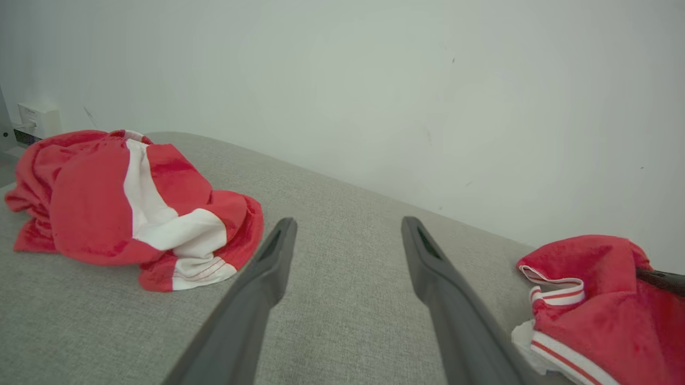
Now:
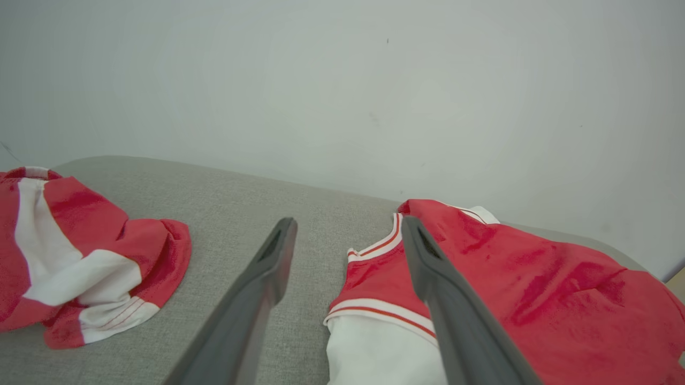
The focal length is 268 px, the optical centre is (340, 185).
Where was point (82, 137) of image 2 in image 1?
[156, 113]
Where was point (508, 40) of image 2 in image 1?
[579, 70]
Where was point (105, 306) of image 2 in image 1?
[194, 260]
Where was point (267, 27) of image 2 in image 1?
[340, 33]
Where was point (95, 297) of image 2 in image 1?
[188, 250]
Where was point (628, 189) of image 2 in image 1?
out of view
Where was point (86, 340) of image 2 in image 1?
[174, 287]
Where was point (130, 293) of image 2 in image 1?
[214, 253]
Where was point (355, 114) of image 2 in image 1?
[409, 125]
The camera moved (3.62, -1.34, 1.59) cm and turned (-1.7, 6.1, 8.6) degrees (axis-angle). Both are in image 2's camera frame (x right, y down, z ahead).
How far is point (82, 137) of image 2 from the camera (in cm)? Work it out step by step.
Same point in image 1: (156, 113)
Lens distortion: too large to triangulate
Depth ~ 60.5 cm
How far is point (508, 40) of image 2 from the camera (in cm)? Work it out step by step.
Same point in image 1: (579, 70)
Lens distortion: too large to triangulate
Depth ~ 57.4 cm
